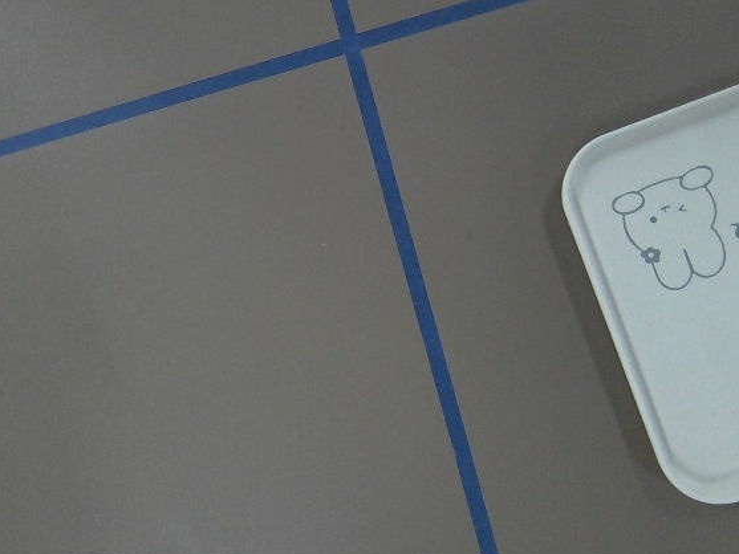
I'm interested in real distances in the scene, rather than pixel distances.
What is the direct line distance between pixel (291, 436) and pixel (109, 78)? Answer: 24.7 centimeters
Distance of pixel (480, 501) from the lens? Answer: 36.9 centimeters
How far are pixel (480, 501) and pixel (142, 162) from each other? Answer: 29.0 centimeters
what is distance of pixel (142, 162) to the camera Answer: 37.7 centimeters
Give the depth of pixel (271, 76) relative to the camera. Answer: 37.3 centimeters
